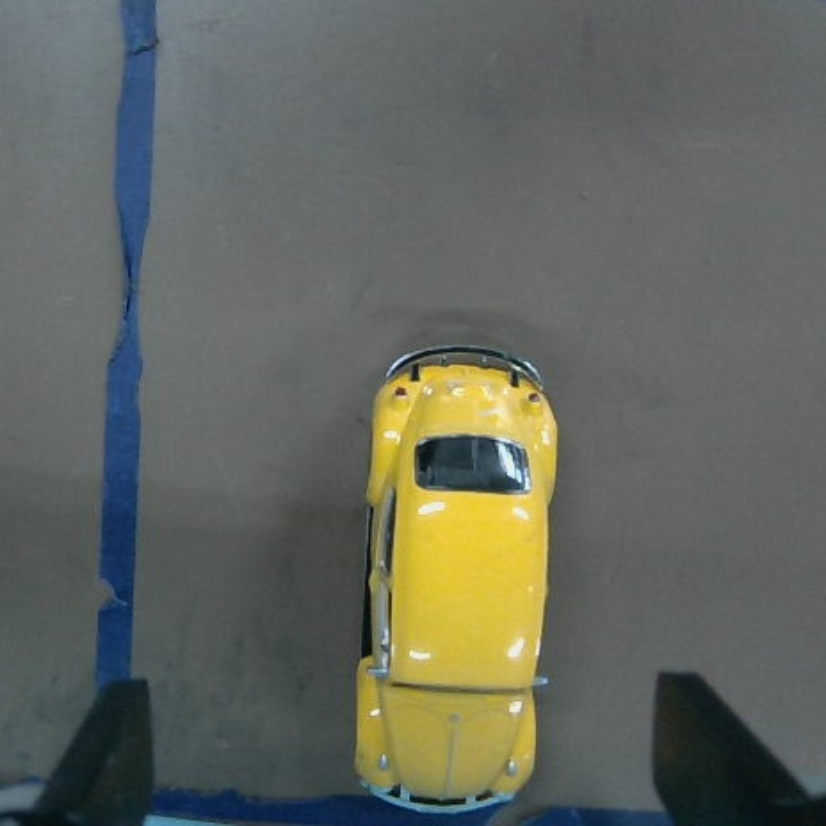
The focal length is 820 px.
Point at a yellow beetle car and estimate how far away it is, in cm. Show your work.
Location: (465, 429)
Edge pixels: (368, 572), (546, 585)
Size in pixels = sqrt((546 - 368)**2 + (585 - 572)**2) = 178 px
True size ~ 4.3 cm
Depth = focal length * true size / size in pixels = 820 * 4.3 / 178 = 19.8 cm
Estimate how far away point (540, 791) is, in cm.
23.7
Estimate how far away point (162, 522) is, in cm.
23.3
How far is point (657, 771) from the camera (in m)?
0.145
